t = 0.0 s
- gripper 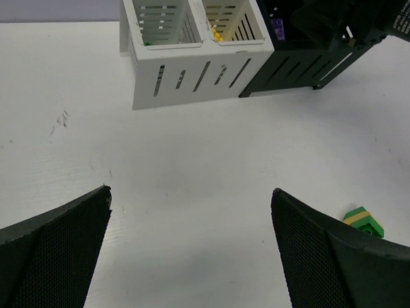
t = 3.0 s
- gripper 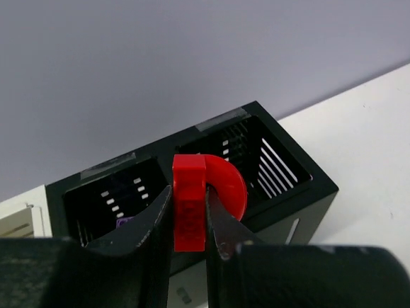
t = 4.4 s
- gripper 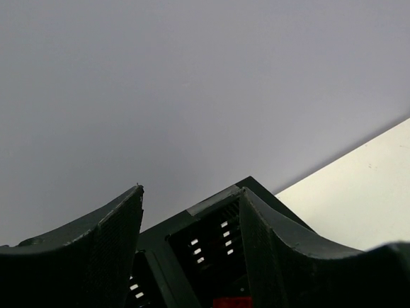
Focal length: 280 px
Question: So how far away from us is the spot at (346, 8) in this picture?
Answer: Around 300 millimeters.

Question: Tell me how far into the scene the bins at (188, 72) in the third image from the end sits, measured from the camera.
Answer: Around 375 millimeters.

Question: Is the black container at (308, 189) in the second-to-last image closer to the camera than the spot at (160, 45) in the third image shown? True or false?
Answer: True.

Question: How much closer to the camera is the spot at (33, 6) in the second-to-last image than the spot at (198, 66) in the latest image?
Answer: 56 millimeters.

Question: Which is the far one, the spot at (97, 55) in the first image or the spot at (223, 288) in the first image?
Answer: The spot at (97, 55) in the first image.

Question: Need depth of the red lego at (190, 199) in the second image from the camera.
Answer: Around 127 millimeters.

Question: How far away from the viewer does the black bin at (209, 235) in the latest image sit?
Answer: Around 219 millimeters.

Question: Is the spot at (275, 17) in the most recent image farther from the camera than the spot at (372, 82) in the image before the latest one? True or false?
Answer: False.

